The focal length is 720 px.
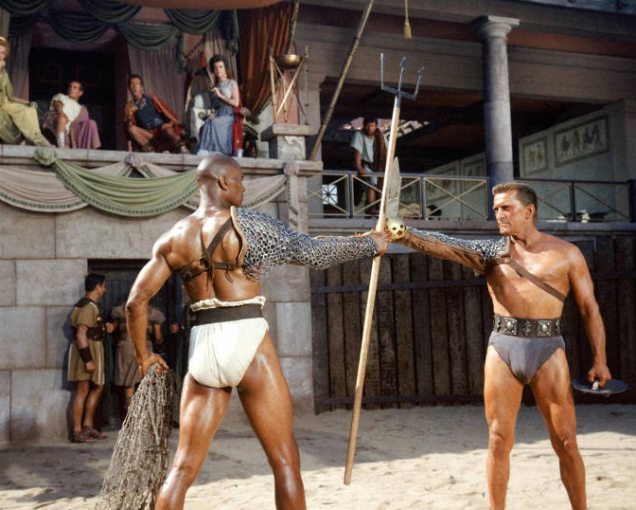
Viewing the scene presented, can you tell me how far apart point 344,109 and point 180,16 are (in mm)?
6860

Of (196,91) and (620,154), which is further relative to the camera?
(620,154)

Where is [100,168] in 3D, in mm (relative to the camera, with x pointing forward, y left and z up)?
(7838, 2377, 947)

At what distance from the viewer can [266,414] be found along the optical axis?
3200 mm

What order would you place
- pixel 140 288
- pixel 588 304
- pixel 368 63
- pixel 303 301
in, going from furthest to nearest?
pixel 368 63 → pixel 303 301 → pixel 588 304 → pixel 140 288

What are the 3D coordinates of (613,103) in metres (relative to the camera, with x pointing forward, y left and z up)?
(14.25, -5.75, 2.94)

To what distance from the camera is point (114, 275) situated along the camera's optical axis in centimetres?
820

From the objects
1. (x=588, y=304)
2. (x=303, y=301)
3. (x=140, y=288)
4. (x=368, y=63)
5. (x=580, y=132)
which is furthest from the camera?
(x=580, y=132)

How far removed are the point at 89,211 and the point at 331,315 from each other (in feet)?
10.5

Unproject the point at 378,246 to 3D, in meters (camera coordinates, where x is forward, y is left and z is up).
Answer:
(3.56, -0.30, 0.04)

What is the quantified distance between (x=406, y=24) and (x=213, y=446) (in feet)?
16.5

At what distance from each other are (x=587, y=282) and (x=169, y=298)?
5.46m

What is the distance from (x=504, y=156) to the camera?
11463 mm

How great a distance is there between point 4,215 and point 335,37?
6614 mm

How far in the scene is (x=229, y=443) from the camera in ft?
23.7

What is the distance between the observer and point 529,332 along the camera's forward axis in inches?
152

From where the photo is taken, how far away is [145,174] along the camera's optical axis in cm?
803

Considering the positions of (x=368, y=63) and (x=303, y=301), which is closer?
(x=303, y=301)

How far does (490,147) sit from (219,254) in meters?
9.03

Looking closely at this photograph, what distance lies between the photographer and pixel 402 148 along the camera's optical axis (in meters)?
19.4

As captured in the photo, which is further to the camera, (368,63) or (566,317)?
(368,63)

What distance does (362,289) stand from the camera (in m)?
9.10

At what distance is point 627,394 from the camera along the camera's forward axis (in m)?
8.60
